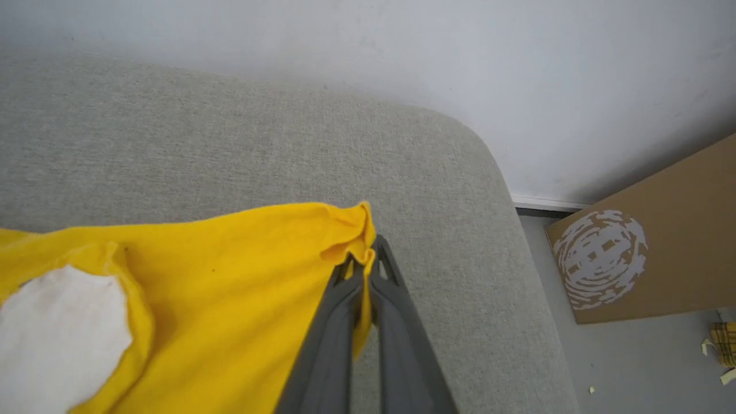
Work out how far the surface at x=618, y=229 is from the camera's viewpoint. I need it in m. Format: JSON
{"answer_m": 0.543}
Could you work out the distance between the surface at x=576, y=218 and the surface at x=529, y=322? I need it in m. Format: JSON
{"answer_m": 0.546}
Taking the surface at x=162, y=271 as the closer one, how much farther is the surface at x=576, y=218? I need it in m. Format: JSON
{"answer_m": 0.482}
How far away from the viewer does the surface at x=660, y=370 sit? I need it in m. Format: JSON
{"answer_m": 0.638}
Camera-to-surface at x=529, y=322 range? I need it in m. Format: JSON
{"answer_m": 0.206}
